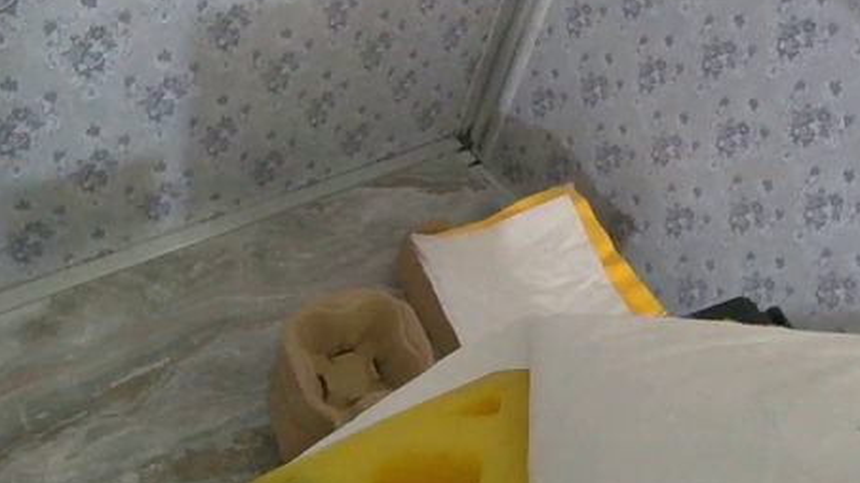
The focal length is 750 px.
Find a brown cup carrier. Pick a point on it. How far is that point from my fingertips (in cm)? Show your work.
Where the fingertips would meet: at (533, 411), depth ≈ 9.3 cm
Brown cup carrier: at (354, 347), depth ≈ 60.5 cm
Forward = object depth - fingertip depth = 60.5 - 9.3 = 51.2 cm
Right of the fingertips ≈ -13.8 cm
Down from the fingertips ≈ 14.1 cm
Straight-line distance = sqrt(forward^2 + right^2 + down^2) = sqrt(51.2^2 + (-13.8)^2 + 14.1^2) = 54.9 cm
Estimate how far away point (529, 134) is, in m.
1.00
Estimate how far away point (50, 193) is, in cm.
64.0
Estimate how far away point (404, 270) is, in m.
0.79
